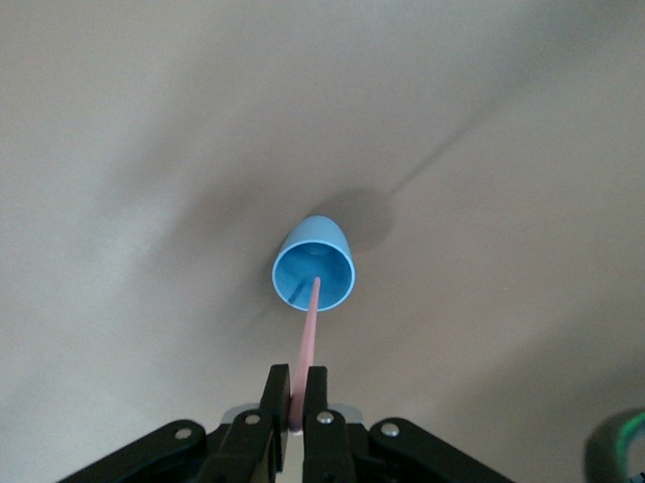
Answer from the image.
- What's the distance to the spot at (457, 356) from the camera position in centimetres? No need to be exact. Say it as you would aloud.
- Fifty-three centimetres
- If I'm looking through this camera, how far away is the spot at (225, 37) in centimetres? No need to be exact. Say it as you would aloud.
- Thirty-eight centimetres
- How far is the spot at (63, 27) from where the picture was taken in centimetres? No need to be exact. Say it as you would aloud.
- Thirty-eight centimetres
